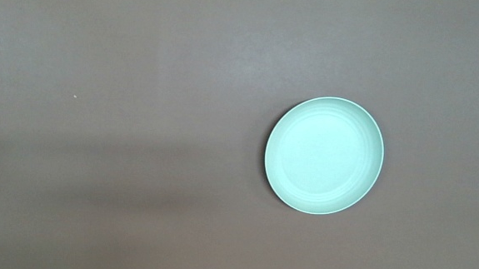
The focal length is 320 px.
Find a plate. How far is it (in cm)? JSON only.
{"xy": [325, 146], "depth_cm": 61.7}
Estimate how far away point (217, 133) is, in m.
0.616
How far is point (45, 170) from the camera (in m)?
0.636
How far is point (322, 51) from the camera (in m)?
0.575
